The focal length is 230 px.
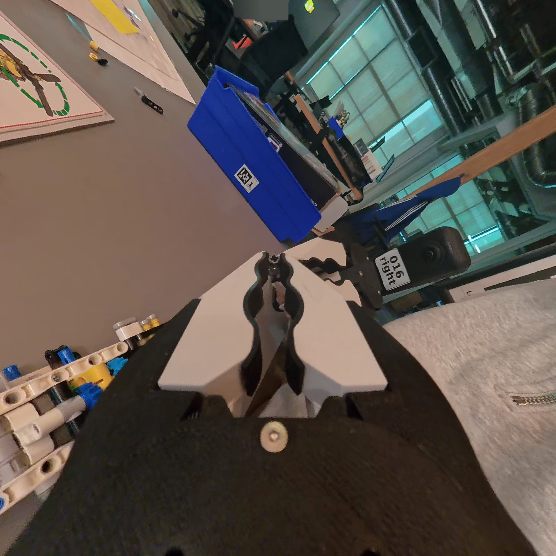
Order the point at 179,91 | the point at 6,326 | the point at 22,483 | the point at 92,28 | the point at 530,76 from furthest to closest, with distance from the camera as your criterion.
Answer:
the point at 530,76 → the point at 179,91 → the point at 92,28 → the point at 6,326 → the point at 22,483

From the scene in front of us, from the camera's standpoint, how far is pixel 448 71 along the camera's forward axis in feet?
15.228

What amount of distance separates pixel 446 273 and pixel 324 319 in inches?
7.16

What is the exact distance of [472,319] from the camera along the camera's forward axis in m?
0.259

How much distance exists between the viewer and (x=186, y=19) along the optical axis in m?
3.046

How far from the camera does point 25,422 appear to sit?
0.096 m

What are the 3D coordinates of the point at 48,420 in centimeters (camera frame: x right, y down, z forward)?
(-9.0, 5.6, 9.2)

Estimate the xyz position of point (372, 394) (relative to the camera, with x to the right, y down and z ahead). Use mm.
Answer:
(25, 31, 62)

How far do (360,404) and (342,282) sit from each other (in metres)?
0.148

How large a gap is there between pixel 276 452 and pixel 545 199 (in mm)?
4858

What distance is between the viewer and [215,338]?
0.257 feet

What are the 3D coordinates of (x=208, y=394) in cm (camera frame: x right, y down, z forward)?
(-1.9, 3.2, 6.3)

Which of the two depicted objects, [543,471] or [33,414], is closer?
[33,414]

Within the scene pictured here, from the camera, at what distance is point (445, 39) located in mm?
3682

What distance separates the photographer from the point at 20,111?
0.648ft

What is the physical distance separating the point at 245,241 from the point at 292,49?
7.903 feet

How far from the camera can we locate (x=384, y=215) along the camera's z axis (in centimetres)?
240.3

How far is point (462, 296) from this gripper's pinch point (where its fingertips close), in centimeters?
65.1

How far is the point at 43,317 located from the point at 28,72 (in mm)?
247

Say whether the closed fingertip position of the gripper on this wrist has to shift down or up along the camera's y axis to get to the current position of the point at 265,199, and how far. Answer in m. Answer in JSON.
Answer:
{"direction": "up", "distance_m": 0.133}

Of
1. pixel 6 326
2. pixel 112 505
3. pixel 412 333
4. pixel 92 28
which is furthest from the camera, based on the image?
pixel 92 28

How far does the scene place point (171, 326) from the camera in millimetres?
83

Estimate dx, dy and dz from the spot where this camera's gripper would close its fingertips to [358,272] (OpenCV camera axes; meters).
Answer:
(0.080, 0.009, 0.078)

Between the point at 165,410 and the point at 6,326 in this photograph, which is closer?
the point at 165,410

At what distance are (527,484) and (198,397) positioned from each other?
0.734ft

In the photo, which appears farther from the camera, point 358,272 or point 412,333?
point 412,333

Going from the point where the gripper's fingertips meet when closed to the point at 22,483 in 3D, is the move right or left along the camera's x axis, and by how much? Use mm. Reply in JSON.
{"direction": "left", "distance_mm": 97}
